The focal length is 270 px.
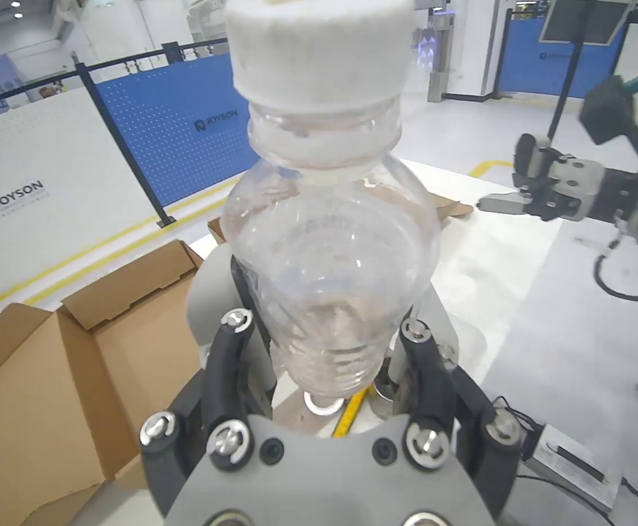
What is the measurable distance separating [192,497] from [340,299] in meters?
0.057

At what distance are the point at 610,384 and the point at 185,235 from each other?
2.477 metres

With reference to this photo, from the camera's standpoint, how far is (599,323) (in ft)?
3.502

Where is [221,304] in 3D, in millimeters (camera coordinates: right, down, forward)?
(-36, 15, 100)

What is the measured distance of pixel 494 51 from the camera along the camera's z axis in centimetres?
319.4

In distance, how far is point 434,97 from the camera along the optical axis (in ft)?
12.520

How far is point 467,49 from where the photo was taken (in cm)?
333.1

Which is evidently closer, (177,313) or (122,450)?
(122,450)

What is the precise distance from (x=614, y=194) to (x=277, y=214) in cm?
37.3

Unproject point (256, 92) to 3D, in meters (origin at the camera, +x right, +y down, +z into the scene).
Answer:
(-0.014, -0.037, 0.058)

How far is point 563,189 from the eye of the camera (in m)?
0.269

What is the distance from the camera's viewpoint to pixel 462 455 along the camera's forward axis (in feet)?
0.228

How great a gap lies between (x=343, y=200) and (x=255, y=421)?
62 mm

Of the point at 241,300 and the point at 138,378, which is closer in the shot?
the point at 241,300

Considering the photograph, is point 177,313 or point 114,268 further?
point 114,268

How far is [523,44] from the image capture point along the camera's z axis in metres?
3.036

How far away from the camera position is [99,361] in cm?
39.9
